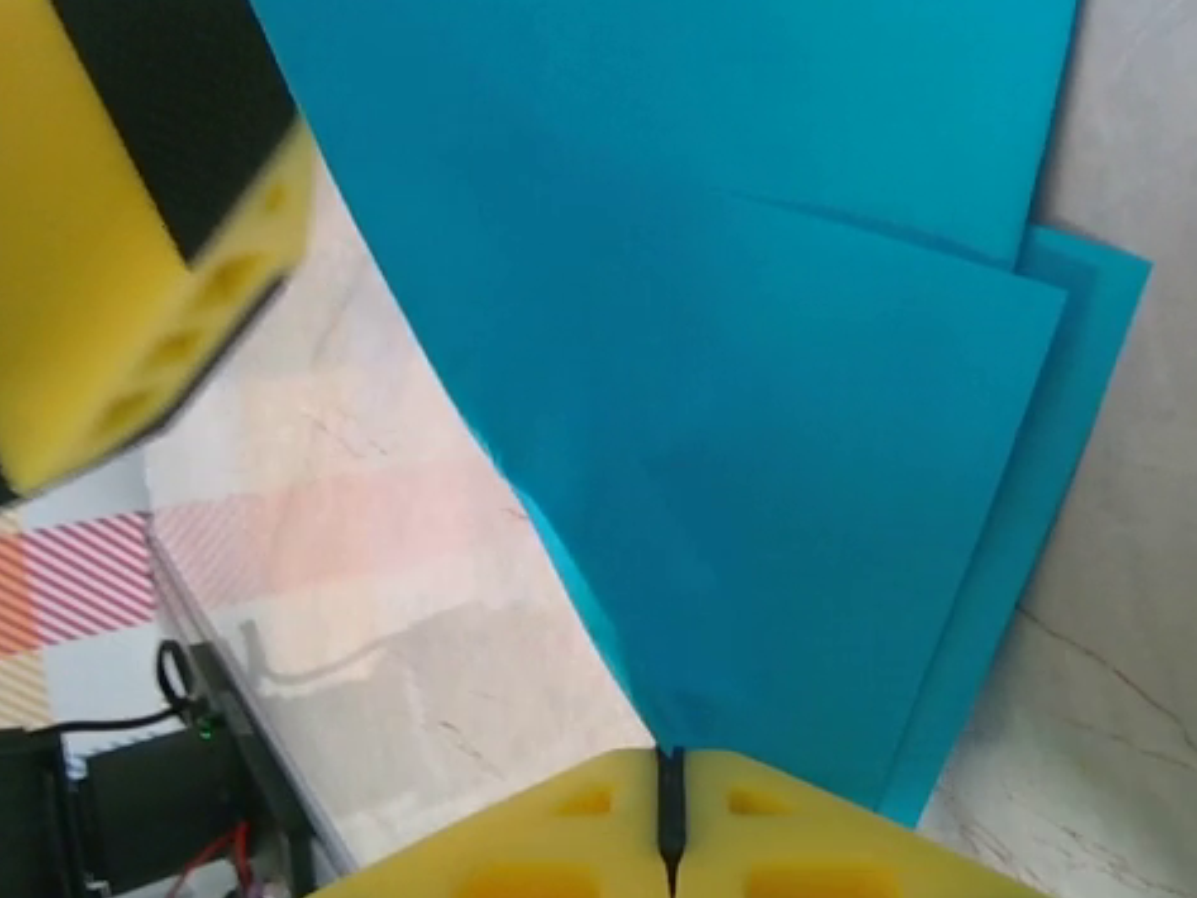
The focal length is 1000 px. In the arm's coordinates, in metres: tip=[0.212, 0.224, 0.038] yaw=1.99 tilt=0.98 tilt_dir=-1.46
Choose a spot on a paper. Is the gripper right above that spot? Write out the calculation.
Paper: pixel (803, 11)
Where the gripper would land: (824, 745)
Offset right in the image: about -0.005 m
Offset up in the image: about 0.073 m
Image right, in the arm's axes = (cos(yaw), sin(yaw)) = (cos(1.99), sin(1.99)) = (-0.407, 0.913)
Image up, in the arm's axes = (-sin(yaw), cos(yaw)) = (-0.913, -0.407)
Move = offset right * image right + offset up * image up = -0.005 * (-0.407, 0.913) + 0.073 * (-0.913, -0.407) = (-0.065, -0.034) m
Goal = tip + move = (0.212, 0.224) + (-0.065, -0.034) = (0.147, 0.190) m
Distance to move = sqrt((-0.065)^2 + (-0.034)^2) = 0.073 m
Lined up (within 0.02 m)? 0.073 >= 0.02, so no
